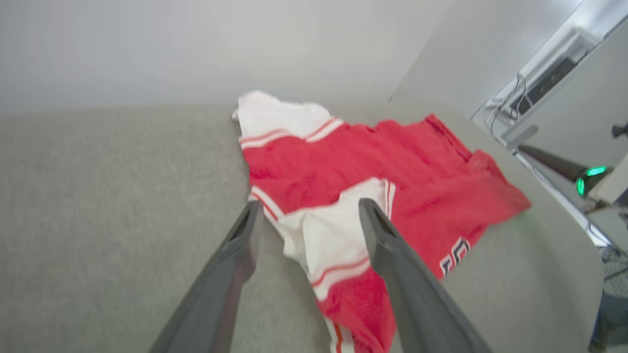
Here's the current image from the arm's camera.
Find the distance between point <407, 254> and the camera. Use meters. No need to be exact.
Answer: 0.07 m
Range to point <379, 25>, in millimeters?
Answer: 522 mm
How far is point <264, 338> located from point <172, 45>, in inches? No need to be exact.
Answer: 16 in
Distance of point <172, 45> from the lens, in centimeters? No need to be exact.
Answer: 36 cm
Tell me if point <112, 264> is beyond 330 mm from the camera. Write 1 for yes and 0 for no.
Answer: 0
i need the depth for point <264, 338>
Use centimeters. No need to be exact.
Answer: 17 cm
